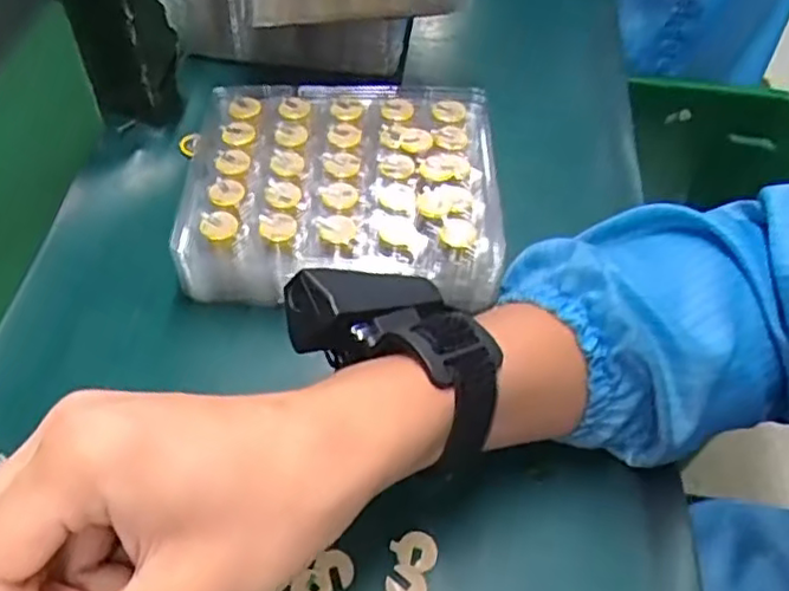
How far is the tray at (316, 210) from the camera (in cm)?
42.2
